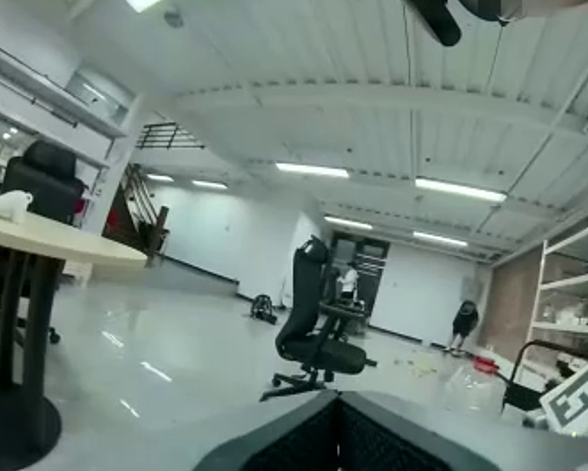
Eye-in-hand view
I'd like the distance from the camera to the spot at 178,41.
Close to 265.1 centimeters.
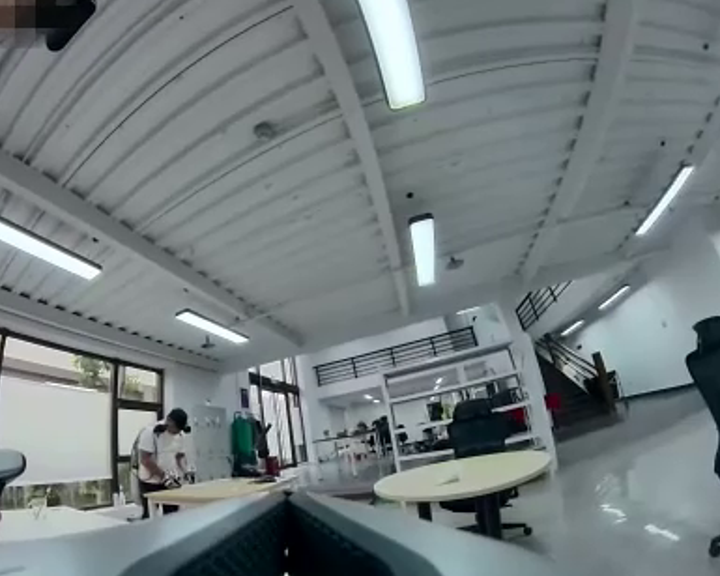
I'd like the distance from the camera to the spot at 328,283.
Close to 356.2 centimeters.
